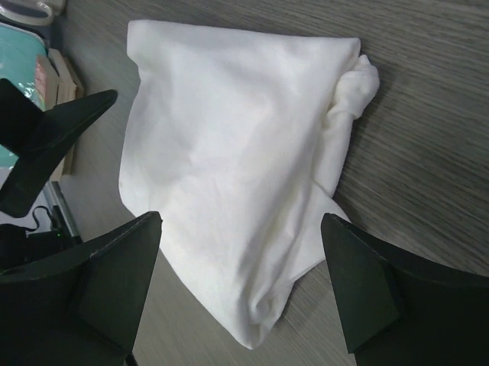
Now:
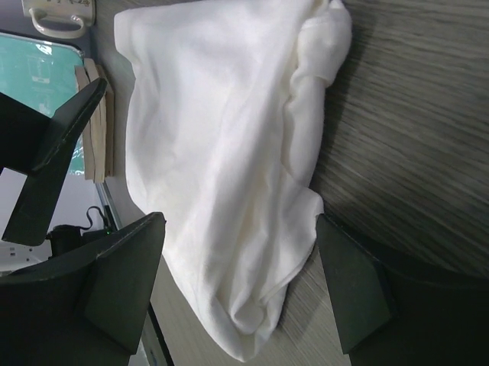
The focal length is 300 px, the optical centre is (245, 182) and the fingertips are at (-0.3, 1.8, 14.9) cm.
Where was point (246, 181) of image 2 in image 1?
[283, 190]
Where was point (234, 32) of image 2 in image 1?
[270, 64]
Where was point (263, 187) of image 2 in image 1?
[293, 196]
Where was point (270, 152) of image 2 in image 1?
[305, 168]
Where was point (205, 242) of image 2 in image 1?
[237, 240]
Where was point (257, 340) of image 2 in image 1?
[262, 329]
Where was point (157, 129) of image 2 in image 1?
[169, 136]
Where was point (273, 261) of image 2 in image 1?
[291, 258]
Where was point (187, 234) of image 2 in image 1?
[206, 234]
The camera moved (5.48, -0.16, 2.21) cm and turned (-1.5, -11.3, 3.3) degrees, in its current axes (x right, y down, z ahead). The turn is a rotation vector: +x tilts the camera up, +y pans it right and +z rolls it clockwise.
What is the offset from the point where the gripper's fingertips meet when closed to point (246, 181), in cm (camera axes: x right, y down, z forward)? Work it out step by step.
Match in image 1: (283, 190)
Lens distortion: small
Without the rotation = (283, 190) rotated by (1.5, 11.3, -3.3) degrees = (346, 178)
Disparity in x = 346 - 246 = 100 px
Pixels from centre = 346 - 245 = 101 px
Depth = (focal length * move right - pixels from centre * move ahead) / disparity = (300 * 5.48 - 101 * 2.21) / 100 = (1644 - 223.21) / 100 = 1420.79 / 100 = 14.2 cm
Right of the camera = (x - centre x) * depth / focal length = (246 - 245) * 14.2 / 300 = 0.0 cm
Down from the camera = (y - centre y) * depth / focal length = (181 - 182) * 14.2 / 300 = 0.0 cm
Offset = (right, down, depth) - fingertips = (0.0, 0.0, 14.2) - (-0.3, 1.8, 14.9) = (0.3, -1.8, -0.7) cm
If I closed now, would that point be between the fingertips? maybe
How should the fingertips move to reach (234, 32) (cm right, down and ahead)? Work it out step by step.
Match in image 1: (270, 64)
Lens distortion: small
Without the rotation = (270, 64) rotated by (1.5, 11.3, -3.3) degrees = (324, 47)
Disparity in x = 324 - 234 = 90 px
Pixels from centre = 324 - 245 = 79 px
Depth = (focal length * move right - pixels from centre * move ahead) / disparity = (300 * 5.48 - 79 * 2.21) / 90 = (1644 - 174.59) / 90 = 1469.41 / 90 = 16.3 cm
Right of the camera = (x - centre x) * depth / focal length = (234 - 245) * 16.3 / 300 = -0.6 cm
Down from the camera = (y - centre y) * depth / focal length = (32 - 182) * 16.3 / 300 = -8.2 cm
Offset = (right, down, depth) - fingertips = (-0.6, -8.2, 16.3) - (-0.3, 1.8, 14.9) = (-0.3, -10.0, 1.4) cm
If I closed now, would that point be between the fingertips? no
